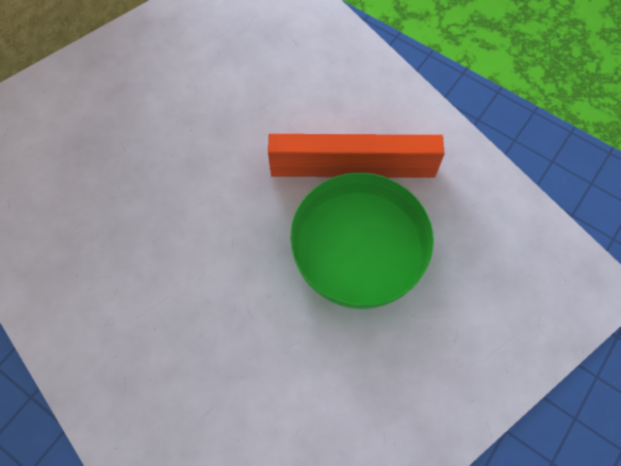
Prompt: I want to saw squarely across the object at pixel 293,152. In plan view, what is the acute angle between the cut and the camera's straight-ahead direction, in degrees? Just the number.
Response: 1

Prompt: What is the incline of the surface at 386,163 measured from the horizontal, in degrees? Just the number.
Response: 90

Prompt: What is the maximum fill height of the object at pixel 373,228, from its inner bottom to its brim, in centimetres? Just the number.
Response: 3

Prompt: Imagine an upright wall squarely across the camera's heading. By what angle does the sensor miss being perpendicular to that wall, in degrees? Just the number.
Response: 23

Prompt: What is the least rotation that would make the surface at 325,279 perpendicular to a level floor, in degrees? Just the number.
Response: 90

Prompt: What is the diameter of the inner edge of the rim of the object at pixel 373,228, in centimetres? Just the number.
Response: 12

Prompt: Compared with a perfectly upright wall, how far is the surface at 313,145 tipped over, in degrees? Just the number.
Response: 90

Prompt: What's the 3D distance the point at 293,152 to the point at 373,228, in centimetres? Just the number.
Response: 10

